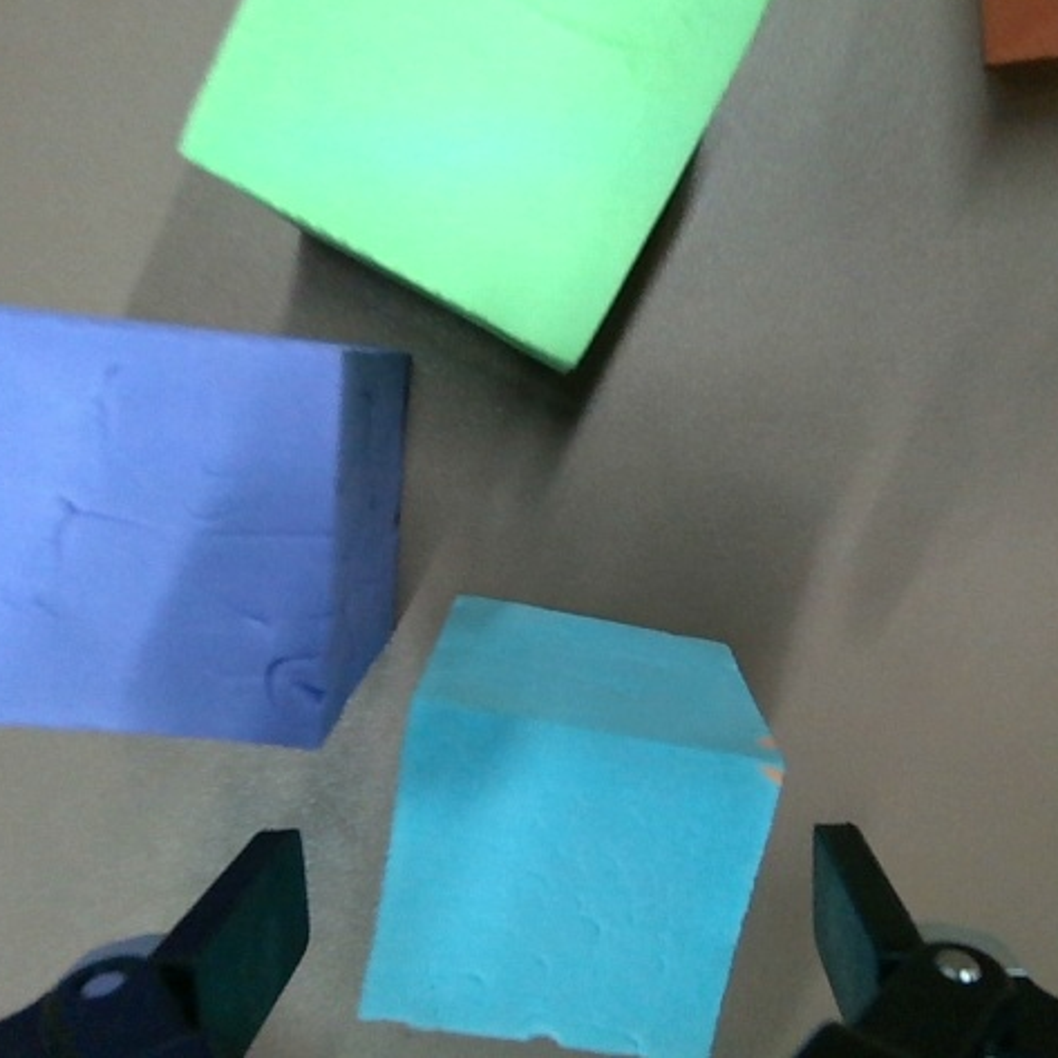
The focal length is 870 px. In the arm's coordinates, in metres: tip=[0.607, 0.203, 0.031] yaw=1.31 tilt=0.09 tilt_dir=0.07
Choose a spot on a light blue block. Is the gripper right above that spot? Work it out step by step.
Light blue block: pixel (569, 857)
Where the gripper would land: (560, 839)
Gap right in the image ≈ 0.002 m
Gap up in the image ≈ 0.011 m (measured parallel to the ground, though from here the point appears below the landing spot)
Image right, in the arm's axes = (cos(yaw), sin(yaw)) = (cos(1.31), sin(1.31)) = (0.258, 0.966)
Image up, in the arm's axes = (-sin(yaw), cos(yaw)) = (-0.966, 0.258)
Move = gap right × image right + gap up × image up = 0.002 × (0.258, 0.966) + 0.011 × (-0.966, 0.258) = (-0.010, 0.005) m
Target = tip + move = (0.607, 0.203) + (-0.010, 0.005) = (0.597, 0.208) m
Length of the move = √((-0.010)² + 0.005²) = 0.011 m
Lined up (within 0.02 m)? 0.011 < 0.02, so yes
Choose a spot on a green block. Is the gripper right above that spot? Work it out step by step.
Green block: pixel (468, 153)
Where the gripper would land: (560, 839)
Gap right in the image ≈ -0.008 m
Gap up in the image ≈ 0.117 m
Image right, in the arm's axes = (cos(yaw), sin(yaw)) = (cos(1.31), sin(1.31)) = (0.258, 0.966)
Image up, in the arm's axes = (-sin(yaw), cos(yaw)) = (-0.966, 0.258)
Move = gap right × image right + gap up × image up = -0.008 × (0.258, 0.966) + 0.117 × (-0.966, 0.258) = (-0.115, 0.022) m
Target = tip + move = (0.607, 0.203) + (-0.115, 0.022) = (0.492, 0.225) m
Length of the move = √((-0.115)² + 0.022²) = 0.117 m
Lined up (within 0.02 m)? 0.117 ≥ 0.02, so no
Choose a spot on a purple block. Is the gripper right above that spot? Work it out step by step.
Purple block: pixel (144, 533)
Where the gripper would land: (560, 839)
Gap right in the image ≈ -0.058 m
Gap up in the image ≈ 0.066 m
Image right, in the arm's axes = (cos(yaw), sin(yaw)) = (cos(1.31), sin(1.31)) = (0.258, 0.966)
Image up, in the arm's axes = (-sin(yaw), cos(yaw)) = (-0.966, 0.258)
Move = gap right × image right + gap up × image up = -0.058 × (0.258, 0.966) + 0.066 × (-0.966, 0.258) = (-0.079, -0.039) m
Target = tip + move = (0.607, 0.203) + (-0.079, -0.039) = (0.528, 0.164) m
Length of the move = √((-0.079)² + (-0.039)²) = 0.088 m
Lined up (within 0.02 m)? 0.088 ≥ 0.02, so no
